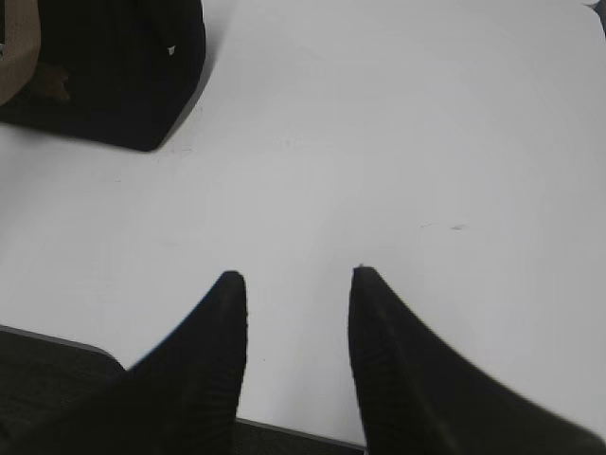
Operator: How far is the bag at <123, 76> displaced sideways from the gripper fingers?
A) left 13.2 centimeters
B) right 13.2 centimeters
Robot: A
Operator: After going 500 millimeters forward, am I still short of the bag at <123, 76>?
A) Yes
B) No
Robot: B
